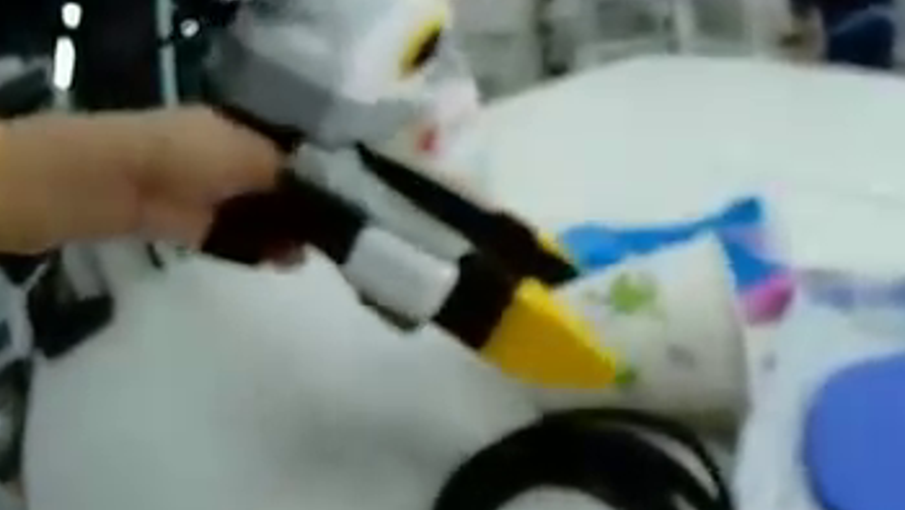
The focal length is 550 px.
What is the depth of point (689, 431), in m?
0.189
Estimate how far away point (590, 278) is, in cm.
21.7
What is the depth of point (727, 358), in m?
0.190
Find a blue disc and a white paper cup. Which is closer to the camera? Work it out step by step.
Blue disc: pixel (890, 462), depth ≈ 16.2 cm
White paper cup: pixel (665, 311), depth ≈ 19.5 cm
Compare the depths: 16.2 < 19.5
Closer to the camera: blue disc
